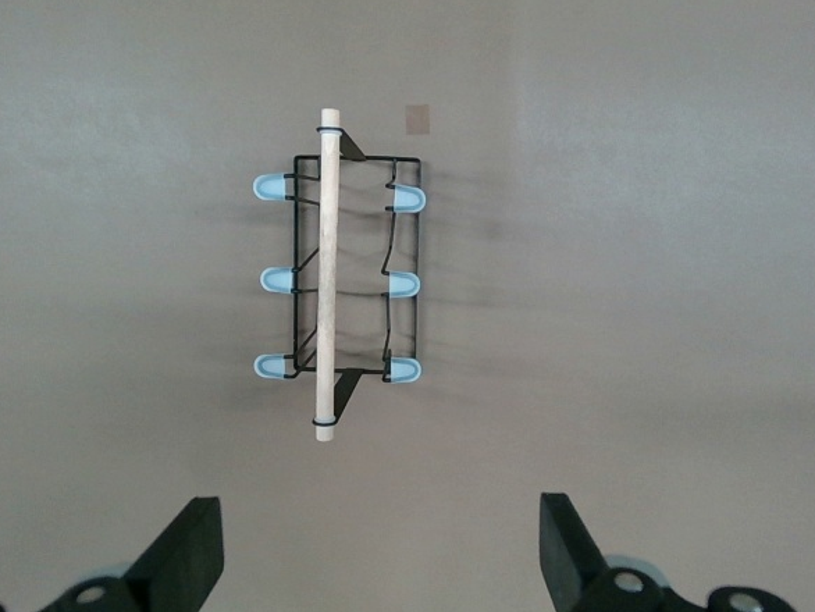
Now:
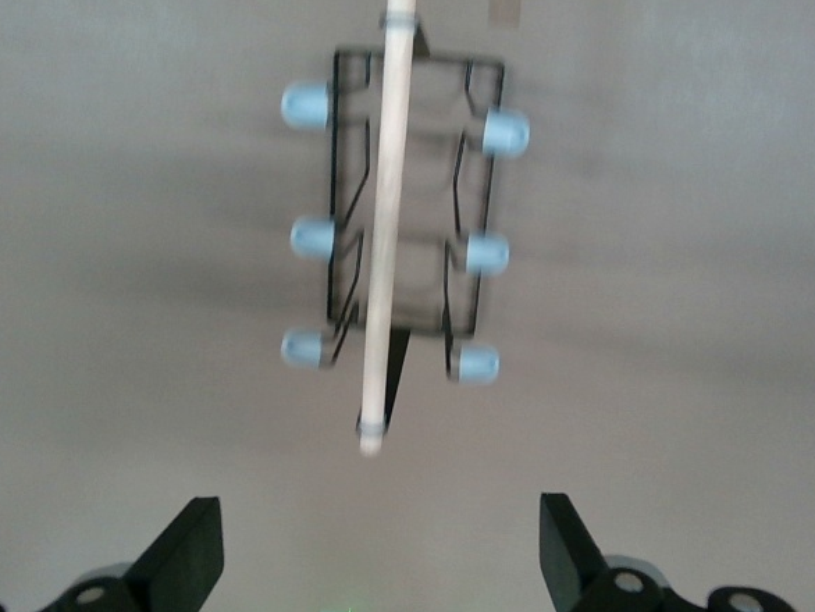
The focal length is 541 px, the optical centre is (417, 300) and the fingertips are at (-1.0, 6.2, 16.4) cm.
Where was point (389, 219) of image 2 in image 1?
[328, 257]
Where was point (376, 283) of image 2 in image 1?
[321, 304]
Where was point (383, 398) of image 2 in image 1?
[331, 395]
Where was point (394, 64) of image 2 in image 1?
[327, 155]
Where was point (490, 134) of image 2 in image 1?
[398, 198]
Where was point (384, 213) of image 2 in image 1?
[325, 254]
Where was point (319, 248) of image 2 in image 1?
[281, 281]
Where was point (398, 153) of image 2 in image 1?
[333, 212]
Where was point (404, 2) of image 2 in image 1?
[331, 115]
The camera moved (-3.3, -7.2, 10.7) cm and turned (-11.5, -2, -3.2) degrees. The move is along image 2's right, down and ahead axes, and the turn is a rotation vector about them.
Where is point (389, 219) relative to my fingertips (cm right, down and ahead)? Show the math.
Same point in image 1: (328, 257)
Lens distortion: small
With the camera's turn undone = (328, 257) rotated by (11.5, 2, 3.2) degrees = (350, 140)
Disparity in y = 140 - 219 = -79 px
Pixels from centre = 140 - 300 = -160 px
Depth = (focal length * move down - pixels from centre * move ahead) / disparity = (541 * (-7.2) - (-160) * 10.7) / (-79) = (-3895.2 - (-1712)) / (-79) = -2183.2 / (-79) = 27.6 cm
Right of the camera = (x - centre x) * depth / focal length = (389 - 417) * 27.6 / 541 = -1.4 cm
Down from the camera = (y - centre y) * depth / focal length = (219 - 300) * 27.6 / 541 = -4.1 cm
Offset = (right, down, depth) - fingertips = (-1.4, -4.1, 27.6) - (-1.0, 6.2, 16.4) = (-0.4, -10.3, 11.2) cm
If I closed now, would that point be between the fingertips? no
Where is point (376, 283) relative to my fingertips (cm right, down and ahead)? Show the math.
Same point in image 1: (321, 304)
Lens distortion: small
With the camera's turn undone = (321, 304) rotated by (11.5, 2, 3.2) degrees = (342, 189)
Disparity in y = 189 - 283 = -94 px
Pixels from centre = 189 - 300 = -111 px
Depth = (focal length * move down - pixels from centre * move ahead) / disparity = (541 * (-7.2) - (-111) * 10.7) / (-94) = (-3895.2 - (-1187.7)) / (-94) = -2707.5 / (-94) = 28.8 cm
Right of the camera = (x - centre x) * depth / focal length = (376 - 417) * 28.8 / 541 = -2.2 cm
Down from the camera = (y - centre y) * depth / focal length = (283 - 300) * 28.8 / 541 = -0.9 cm
Offset = (right, down, depth) - fingertips = (-2.2, -0.9, 28.8) - (-1.0, 6.2, 16.4) = (-1.2, -7.1, 12.4) cm
If I closed now, would that point be between the fingertips? no
